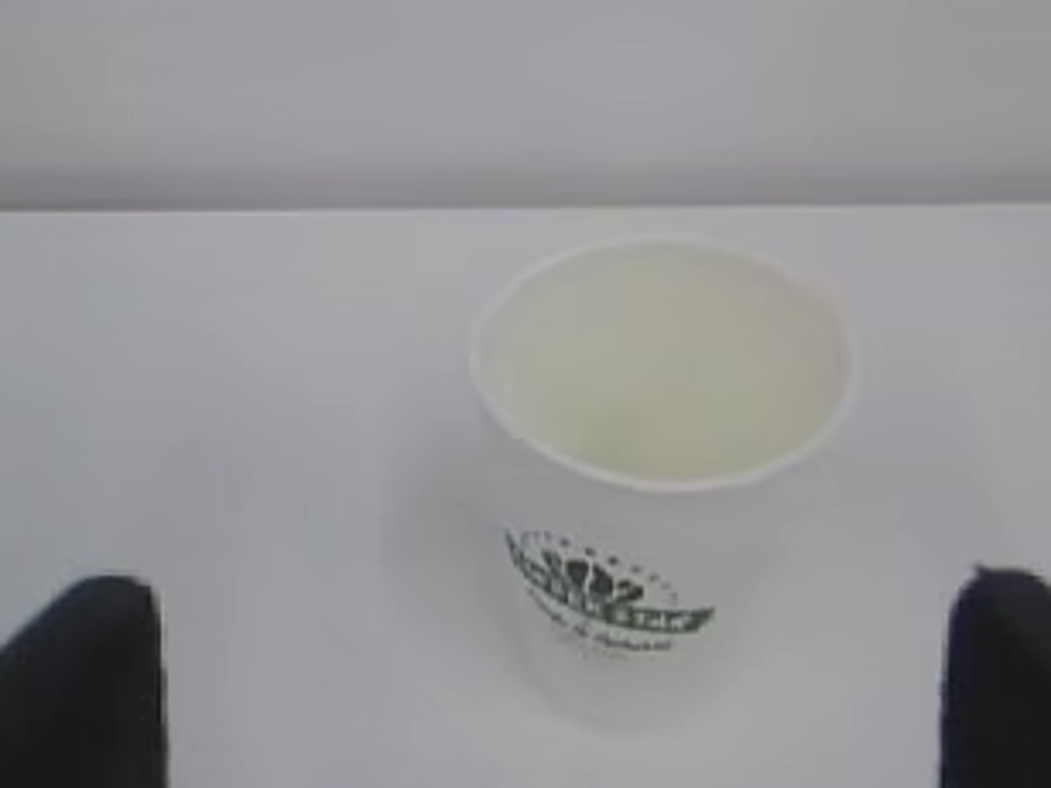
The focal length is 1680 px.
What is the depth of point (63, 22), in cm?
58.4
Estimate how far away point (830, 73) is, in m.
0.613
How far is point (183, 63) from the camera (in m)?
0.597
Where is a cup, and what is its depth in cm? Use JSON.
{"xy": [655, 378], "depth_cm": 44.8}
